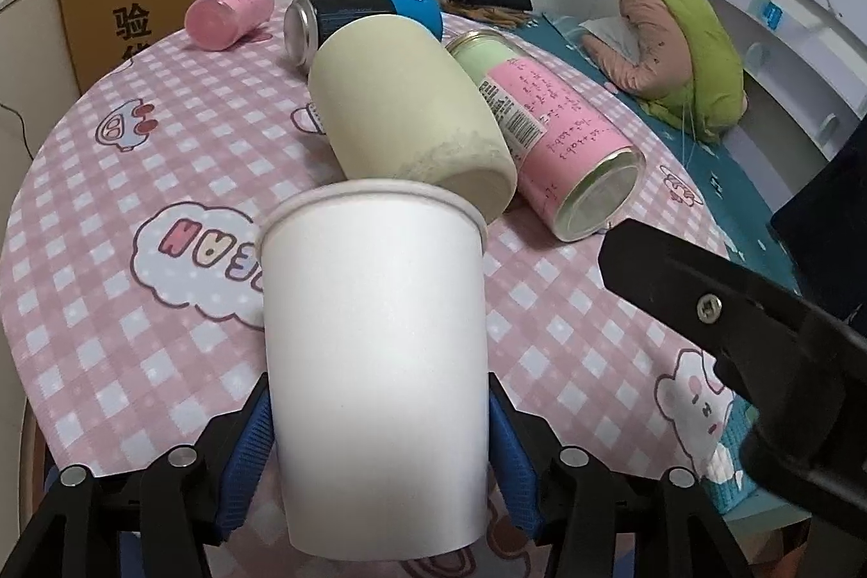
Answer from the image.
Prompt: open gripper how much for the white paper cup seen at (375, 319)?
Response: 5.7 cm.

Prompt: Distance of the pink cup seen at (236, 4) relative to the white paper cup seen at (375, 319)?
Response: 32.1 cm.

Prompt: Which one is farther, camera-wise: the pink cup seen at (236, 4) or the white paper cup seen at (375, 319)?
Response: The pink cup.

